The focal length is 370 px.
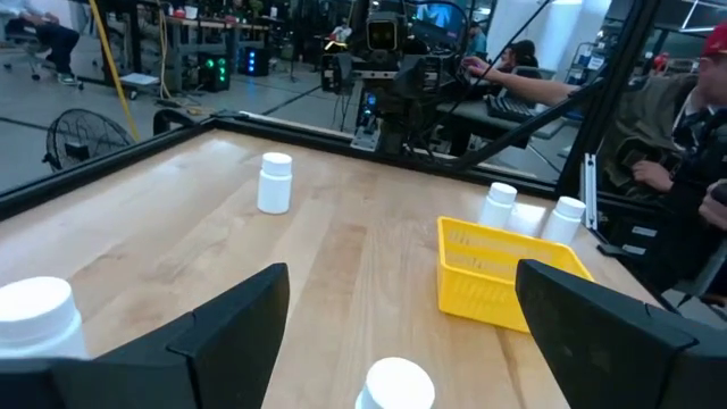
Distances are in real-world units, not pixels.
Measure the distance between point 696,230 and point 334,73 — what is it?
27.18 inches

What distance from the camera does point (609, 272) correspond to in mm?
472

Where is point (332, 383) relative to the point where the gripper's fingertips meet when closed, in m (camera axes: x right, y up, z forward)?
(-0.034, -0.104, 0.149)

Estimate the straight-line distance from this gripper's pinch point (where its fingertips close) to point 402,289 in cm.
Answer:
26.7

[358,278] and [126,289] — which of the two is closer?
[126,289]

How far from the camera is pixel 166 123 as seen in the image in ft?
2.122

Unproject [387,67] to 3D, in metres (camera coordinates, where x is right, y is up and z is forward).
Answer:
(0.031, 0.204, 0.532)

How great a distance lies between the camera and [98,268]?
316 mm

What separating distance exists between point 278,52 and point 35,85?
1.925 metres

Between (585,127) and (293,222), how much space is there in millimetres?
525

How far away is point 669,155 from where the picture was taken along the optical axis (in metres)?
0.684

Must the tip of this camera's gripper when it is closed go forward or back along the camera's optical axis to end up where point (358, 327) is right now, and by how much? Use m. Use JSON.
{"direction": "forward", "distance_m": 0.200}

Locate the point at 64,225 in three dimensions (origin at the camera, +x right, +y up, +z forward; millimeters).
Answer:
(-299, -17, 360)

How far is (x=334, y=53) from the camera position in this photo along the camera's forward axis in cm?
53.4

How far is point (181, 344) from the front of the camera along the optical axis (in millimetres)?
61

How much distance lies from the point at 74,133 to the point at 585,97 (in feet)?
5.767

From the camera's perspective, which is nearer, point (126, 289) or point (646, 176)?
point (126, 289)

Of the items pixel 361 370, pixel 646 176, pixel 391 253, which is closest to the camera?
pixel 361 370

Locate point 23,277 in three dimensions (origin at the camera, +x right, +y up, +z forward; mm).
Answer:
(-275, -55, 292)

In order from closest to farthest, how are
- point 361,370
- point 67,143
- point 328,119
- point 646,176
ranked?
point 361,370
point 646,176
point 67,143
point 328,119

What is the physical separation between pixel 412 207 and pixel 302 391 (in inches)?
13.32

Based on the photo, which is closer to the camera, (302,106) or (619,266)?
(619,266)

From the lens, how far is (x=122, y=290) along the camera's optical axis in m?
0.299

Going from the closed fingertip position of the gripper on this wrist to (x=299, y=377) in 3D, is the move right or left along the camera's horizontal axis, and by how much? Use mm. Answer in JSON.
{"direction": "left", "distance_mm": 57}

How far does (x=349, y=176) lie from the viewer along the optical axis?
61.0 centimetres

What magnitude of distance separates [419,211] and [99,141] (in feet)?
4.999

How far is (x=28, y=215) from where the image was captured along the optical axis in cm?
36.4
